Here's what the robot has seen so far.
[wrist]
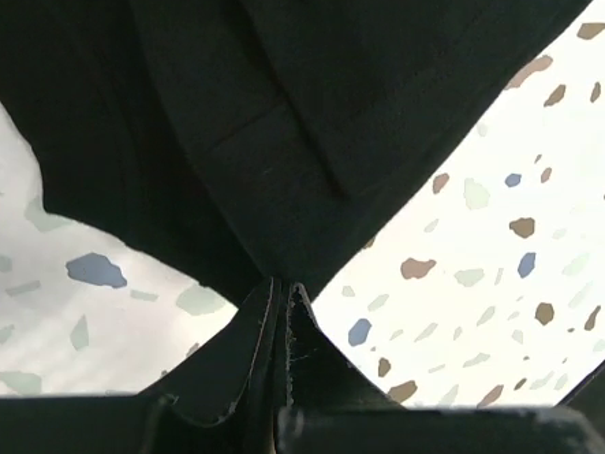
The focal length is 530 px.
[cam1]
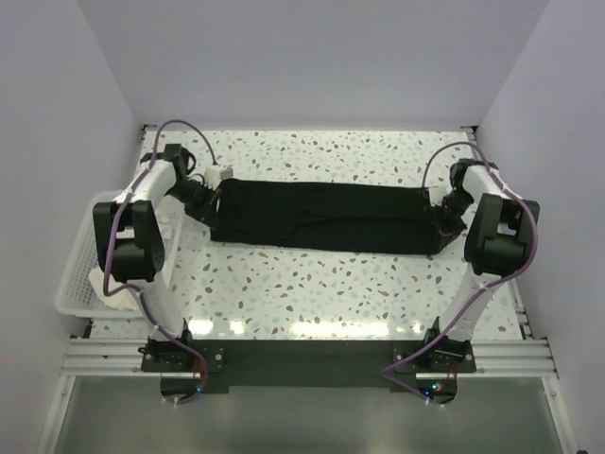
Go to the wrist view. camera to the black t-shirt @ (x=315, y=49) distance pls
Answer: 18.0 centimetres
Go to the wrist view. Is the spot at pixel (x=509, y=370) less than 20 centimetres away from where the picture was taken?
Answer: Nope
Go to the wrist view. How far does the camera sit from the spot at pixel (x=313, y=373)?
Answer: 8.4 centimetres
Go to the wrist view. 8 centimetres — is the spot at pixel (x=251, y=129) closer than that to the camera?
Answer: Nope
